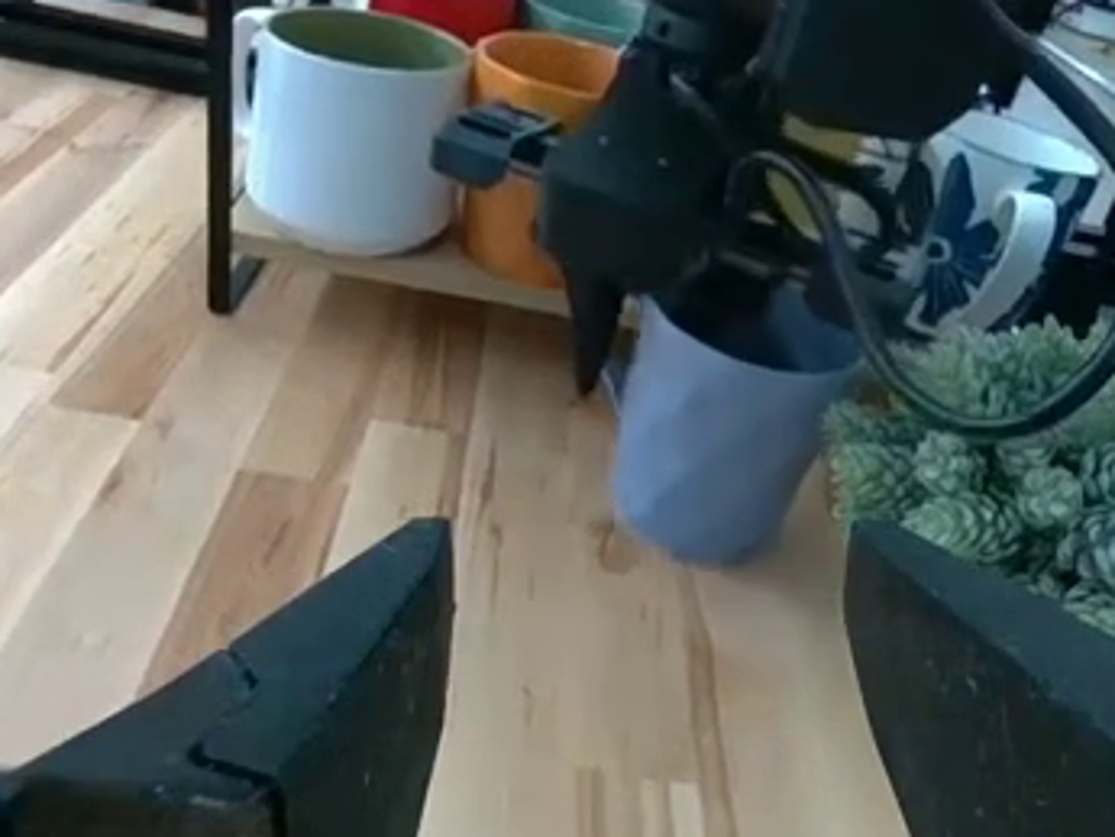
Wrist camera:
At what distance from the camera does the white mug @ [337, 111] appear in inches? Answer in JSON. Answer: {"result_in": 17.6}
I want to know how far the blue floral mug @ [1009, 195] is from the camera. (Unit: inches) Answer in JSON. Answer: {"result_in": 18.1}
